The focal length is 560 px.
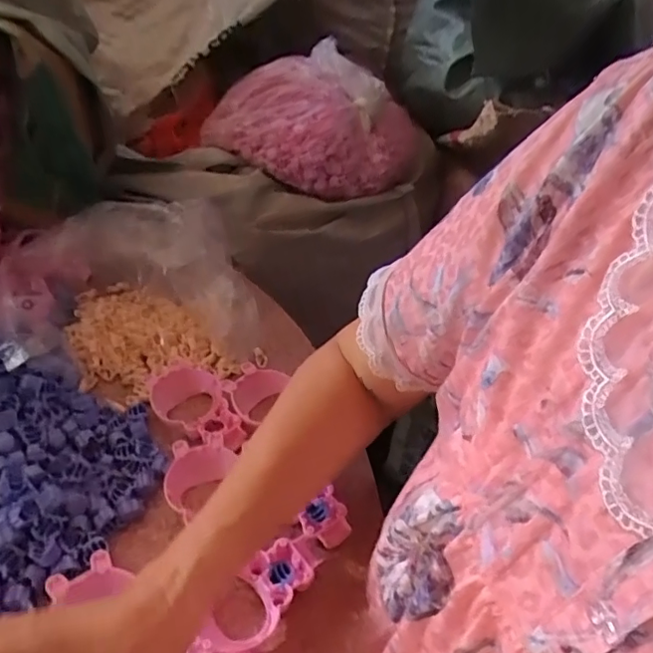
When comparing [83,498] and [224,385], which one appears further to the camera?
[224,385]

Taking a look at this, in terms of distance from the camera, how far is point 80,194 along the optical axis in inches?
27.34

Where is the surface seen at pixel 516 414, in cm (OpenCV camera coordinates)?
(7.8, 3.6, 23.1)

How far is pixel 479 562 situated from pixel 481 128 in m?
0.655

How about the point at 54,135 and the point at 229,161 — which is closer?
the point at 54,135

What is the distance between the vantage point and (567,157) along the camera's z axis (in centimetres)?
23.1

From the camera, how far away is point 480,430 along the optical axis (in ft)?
0.817

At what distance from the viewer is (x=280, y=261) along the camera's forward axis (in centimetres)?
74.0

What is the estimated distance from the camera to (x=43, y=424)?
0.442 metres

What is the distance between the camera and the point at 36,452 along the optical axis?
1.385 feet

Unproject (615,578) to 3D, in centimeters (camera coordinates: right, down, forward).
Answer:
(9.3, 8.1, 18.0)

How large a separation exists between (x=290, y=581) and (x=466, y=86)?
0.778 m

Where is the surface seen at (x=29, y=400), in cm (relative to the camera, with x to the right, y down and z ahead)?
(-24.6, 6.1, 46.2)

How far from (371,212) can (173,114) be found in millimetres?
414

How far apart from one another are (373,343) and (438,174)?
611 millimetres

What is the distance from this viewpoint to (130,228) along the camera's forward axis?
582 mm

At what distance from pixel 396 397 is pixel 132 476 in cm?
21.4

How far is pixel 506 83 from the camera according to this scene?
0.825m

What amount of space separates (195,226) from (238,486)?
0.377 m

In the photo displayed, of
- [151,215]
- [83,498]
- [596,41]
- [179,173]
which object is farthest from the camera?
[596,41]

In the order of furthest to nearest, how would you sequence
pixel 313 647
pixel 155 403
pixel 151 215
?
pixel 151 215
pixel 155 403
pixel 313 647

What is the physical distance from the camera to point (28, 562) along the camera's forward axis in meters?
0.376

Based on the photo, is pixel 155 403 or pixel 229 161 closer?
pixel 155 403
